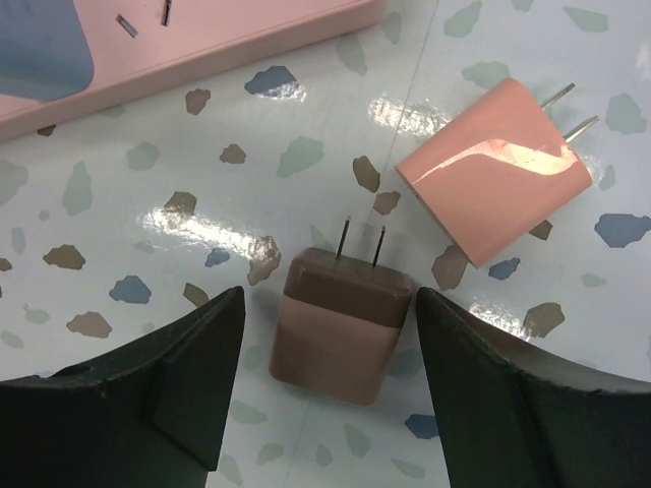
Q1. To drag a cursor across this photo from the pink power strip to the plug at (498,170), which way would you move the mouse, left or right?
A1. right

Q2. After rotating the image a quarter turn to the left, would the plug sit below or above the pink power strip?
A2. above

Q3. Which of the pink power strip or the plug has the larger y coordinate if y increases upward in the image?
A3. the pink power strip

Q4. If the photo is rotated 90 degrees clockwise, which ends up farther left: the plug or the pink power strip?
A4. the plug

